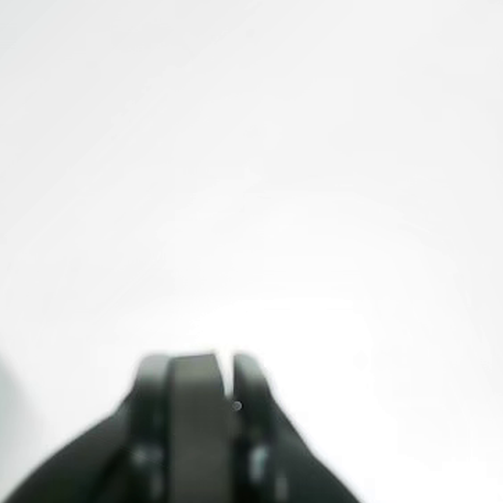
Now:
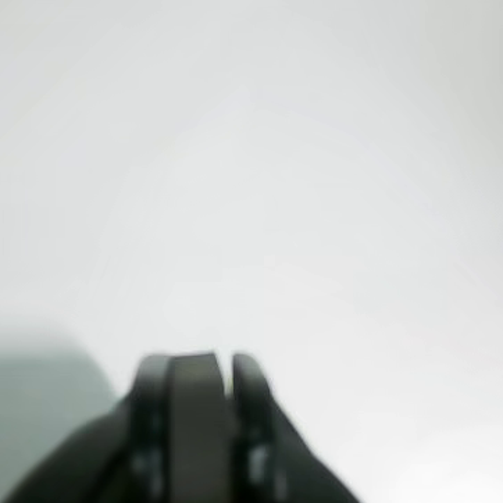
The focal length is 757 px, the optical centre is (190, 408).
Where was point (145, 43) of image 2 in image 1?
[288, 296]
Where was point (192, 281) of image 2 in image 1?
hidden
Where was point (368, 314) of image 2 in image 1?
out of view
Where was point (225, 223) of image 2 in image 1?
[341, 451]
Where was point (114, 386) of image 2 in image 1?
out of view
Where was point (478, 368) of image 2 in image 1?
out of view
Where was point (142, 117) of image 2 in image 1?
[280, 356]
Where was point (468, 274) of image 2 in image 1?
out of view
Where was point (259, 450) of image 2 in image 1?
on the gripper
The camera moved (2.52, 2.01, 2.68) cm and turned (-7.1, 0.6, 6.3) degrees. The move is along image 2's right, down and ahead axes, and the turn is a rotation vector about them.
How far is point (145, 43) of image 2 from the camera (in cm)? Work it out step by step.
In image 1: (288, 296)
Lens distortion: small
Corrected for the turn = (288, 296) rotated by (7.1, -0.6, -6.3) degrees = (264, 188)
Shift in y = 188 - 43 = 145 px
Pixels from centre = 188 - 408 = -220 px
Depth = (focal length · move down - pixels from centre · move ahead) / shift = (757 · 2.01 - (-220) · 2.68) / 145 = (1521.57 - (-589.6)) / 145 = 2111.17 / 145 = 14.6 cm
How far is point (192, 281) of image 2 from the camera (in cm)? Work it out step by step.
In image 1: hidden, so can't triangulate
Depth ≈ 14.2 cm
